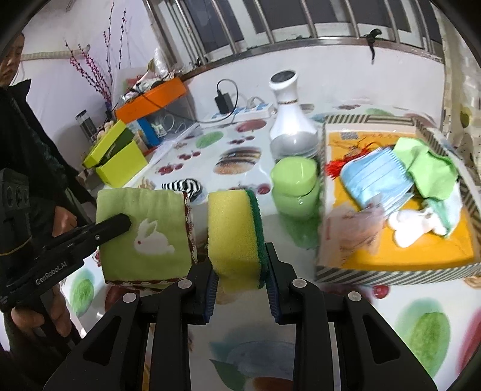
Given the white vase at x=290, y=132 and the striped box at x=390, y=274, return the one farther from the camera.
white vase
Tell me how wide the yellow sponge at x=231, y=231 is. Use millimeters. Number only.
28
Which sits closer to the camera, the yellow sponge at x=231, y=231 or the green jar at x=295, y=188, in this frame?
yellow sponge
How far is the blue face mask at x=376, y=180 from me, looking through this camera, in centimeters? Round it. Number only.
17
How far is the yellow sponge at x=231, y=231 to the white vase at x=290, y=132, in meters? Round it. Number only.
0.23
